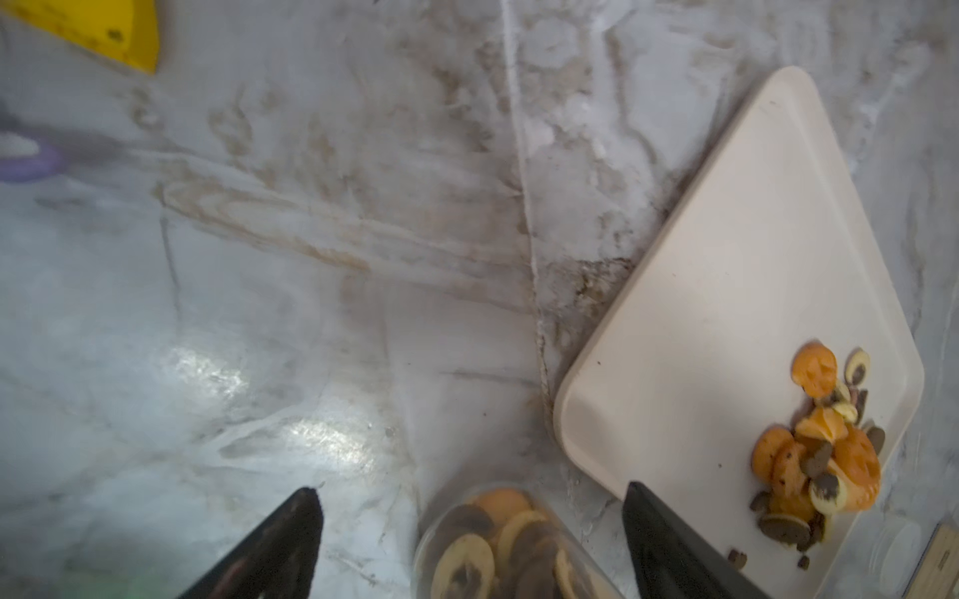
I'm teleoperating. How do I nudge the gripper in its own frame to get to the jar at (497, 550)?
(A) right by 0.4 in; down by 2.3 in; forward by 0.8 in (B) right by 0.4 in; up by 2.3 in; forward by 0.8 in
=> (A) right by 0.4 in; down by 2.3 in; forward by 0.8 in
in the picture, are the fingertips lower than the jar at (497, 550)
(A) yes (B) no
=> (B) no
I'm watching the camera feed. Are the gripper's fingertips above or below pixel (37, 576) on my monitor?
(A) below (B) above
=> (B) above
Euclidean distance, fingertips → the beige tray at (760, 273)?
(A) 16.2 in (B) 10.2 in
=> (B) 10.2 in
